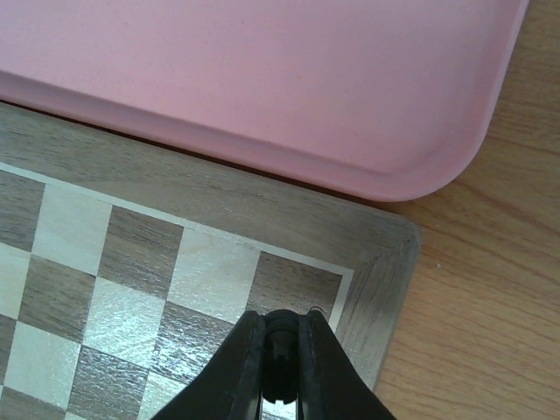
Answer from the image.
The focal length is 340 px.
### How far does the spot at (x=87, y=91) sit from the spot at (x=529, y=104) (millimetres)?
I get 186 mm.

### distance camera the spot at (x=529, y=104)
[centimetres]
The depth is 13.1 cm.

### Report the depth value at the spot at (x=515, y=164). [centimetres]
Around 13.3 cm.

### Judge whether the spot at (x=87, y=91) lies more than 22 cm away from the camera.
No

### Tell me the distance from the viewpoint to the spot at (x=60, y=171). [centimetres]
It's about 13.6 cm away.

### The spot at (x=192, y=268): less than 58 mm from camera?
No

